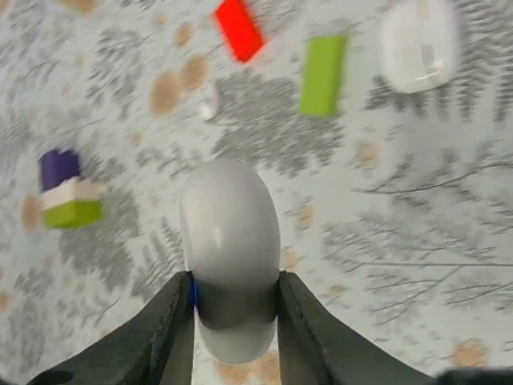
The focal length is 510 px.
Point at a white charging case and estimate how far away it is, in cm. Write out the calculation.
Pixel: (421, 28)
Endpoints: (382, 45), (459, 39)
Apparent size = sqrt((459 - 382)^2 + (45 - 39)^2) = 77 px
Real size: about 4.1 cm
Distance from the camera = focal length * real size / apparent size = 510 * 4.1 / 77 = 27.2 cm
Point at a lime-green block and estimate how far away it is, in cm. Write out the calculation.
Pixel: (325, 49)
Endpoints: (316, 114), (327, 37)
Apparent size = sqrt((327 - 316)^2 + (114 - 37)^2) = 78 px
Real size: about 5.0 cm
Distance from the camera = focal length * real size / apparent size = 510 * 5.0 / 78 = 32.7 cm
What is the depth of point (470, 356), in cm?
27.8
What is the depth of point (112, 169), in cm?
50.8
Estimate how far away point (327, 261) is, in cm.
34.0
